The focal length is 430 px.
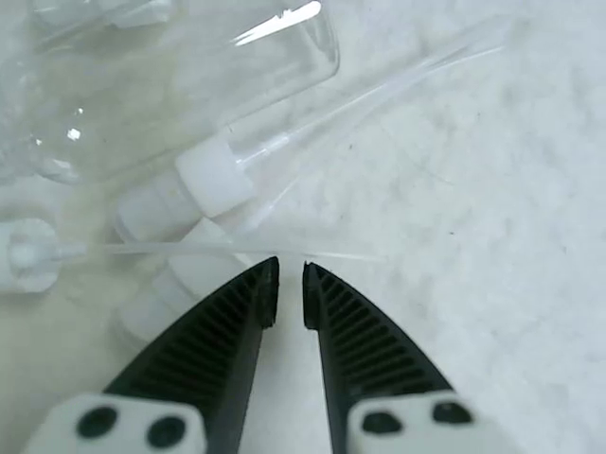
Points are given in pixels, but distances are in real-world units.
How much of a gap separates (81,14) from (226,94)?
0.061 metres

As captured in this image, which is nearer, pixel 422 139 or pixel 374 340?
pixel 374 340

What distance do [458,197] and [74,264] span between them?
141 mm

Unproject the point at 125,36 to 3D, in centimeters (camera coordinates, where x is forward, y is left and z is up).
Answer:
(15.9, 6.9, 7.1)

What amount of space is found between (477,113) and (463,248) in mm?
52

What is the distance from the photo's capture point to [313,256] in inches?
6.10

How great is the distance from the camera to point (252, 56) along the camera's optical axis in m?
0.159

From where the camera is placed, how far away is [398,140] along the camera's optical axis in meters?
0.160

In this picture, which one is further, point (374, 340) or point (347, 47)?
point (347, 47)

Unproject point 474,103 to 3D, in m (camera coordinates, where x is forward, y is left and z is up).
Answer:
(0.162, -0.061, 0.047)

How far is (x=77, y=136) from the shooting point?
6.11 inches

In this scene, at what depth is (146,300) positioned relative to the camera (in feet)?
0.468

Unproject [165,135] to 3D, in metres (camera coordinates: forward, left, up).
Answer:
(0.157, 0.054, 0.034)

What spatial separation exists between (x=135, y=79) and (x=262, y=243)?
3.00 inches

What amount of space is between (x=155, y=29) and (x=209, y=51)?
0.022 m

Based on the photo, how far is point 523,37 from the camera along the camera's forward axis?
0.165 meters

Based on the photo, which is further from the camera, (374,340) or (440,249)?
(440,249)

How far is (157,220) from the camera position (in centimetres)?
13.4

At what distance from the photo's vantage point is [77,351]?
5.82 inches

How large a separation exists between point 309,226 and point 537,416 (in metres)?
0.104

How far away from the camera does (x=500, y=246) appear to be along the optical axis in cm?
15.5
